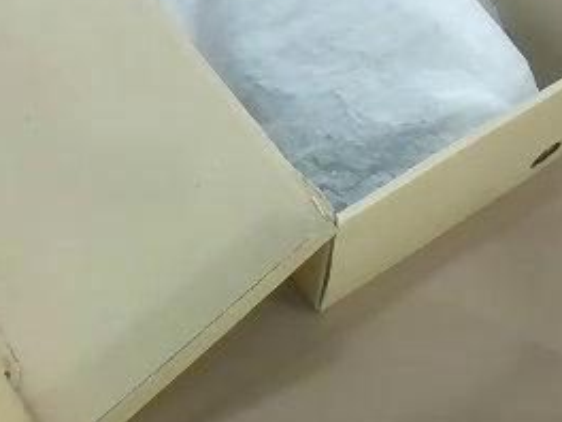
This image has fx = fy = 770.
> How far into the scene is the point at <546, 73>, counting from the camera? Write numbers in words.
four hundred seventy-eight millimetres
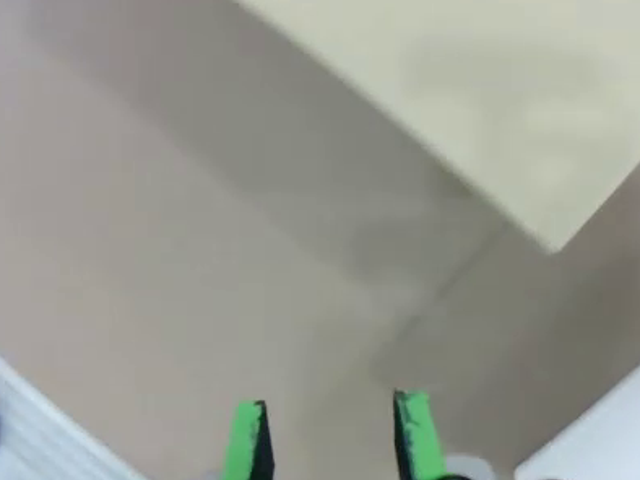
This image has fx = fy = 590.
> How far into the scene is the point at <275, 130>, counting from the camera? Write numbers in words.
three hundred seventy-five millimetres
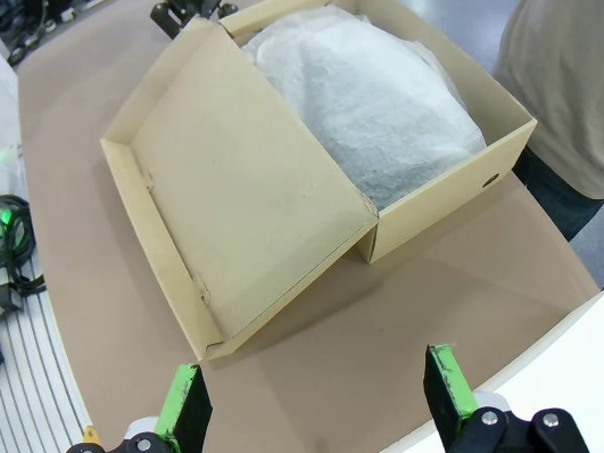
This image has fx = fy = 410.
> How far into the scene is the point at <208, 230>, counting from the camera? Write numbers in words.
four hundred forty-one millimetres
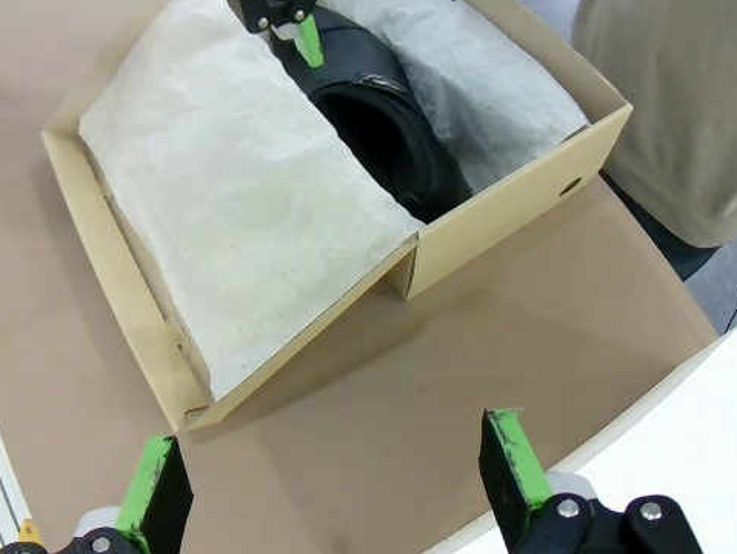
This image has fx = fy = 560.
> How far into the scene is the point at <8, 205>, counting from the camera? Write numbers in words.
four hundred ninety-one millimetres
